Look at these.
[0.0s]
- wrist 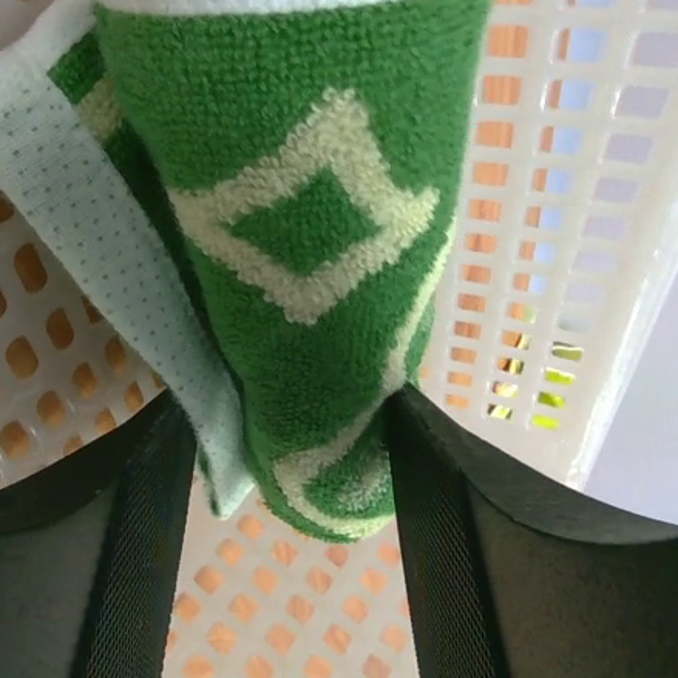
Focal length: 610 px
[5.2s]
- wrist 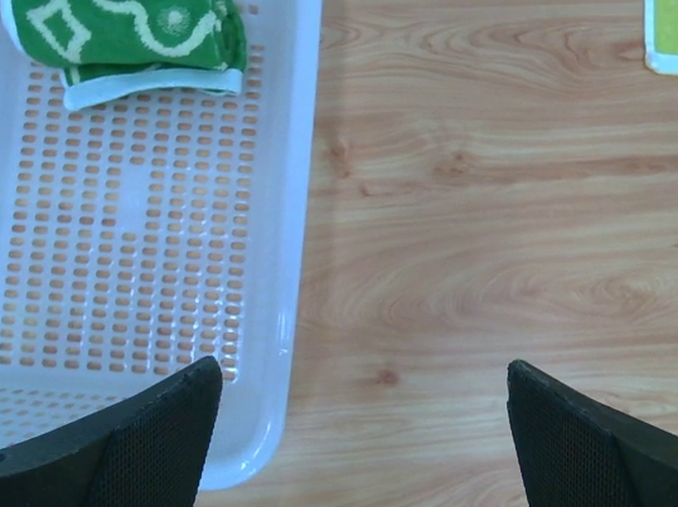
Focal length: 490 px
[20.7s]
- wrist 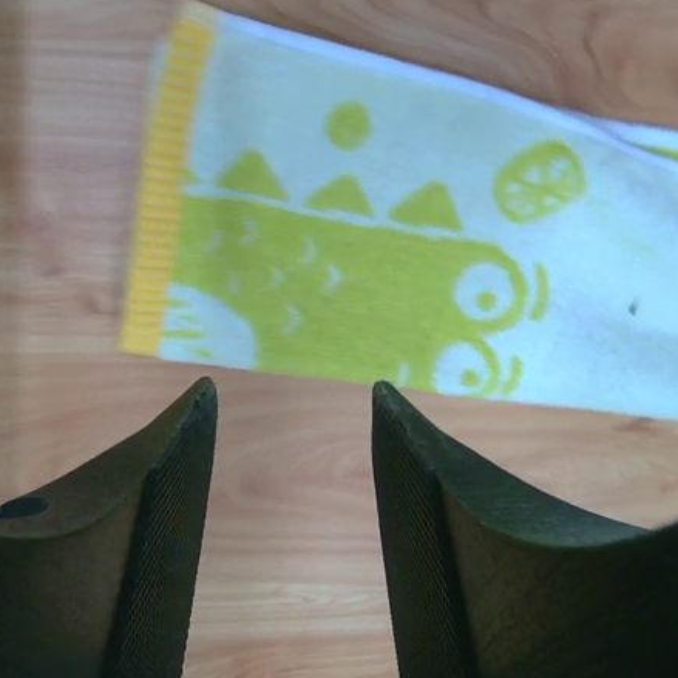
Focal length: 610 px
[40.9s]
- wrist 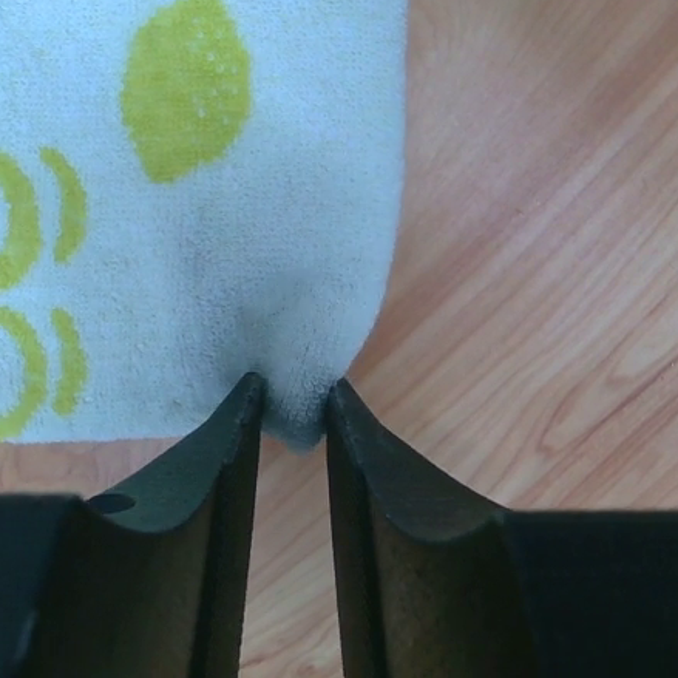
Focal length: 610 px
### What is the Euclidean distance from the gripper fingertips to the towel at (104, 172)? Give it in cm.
6.9

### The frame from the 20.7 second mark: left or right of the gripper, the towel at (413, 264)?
right

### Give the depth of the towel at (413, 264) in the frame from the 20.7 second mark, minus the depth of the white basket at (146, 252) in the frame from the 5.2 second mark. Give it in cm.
-12.2

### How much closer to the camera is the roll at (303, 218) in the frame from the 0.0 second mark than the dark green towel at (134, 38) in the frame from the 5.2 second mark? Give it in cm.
21.3

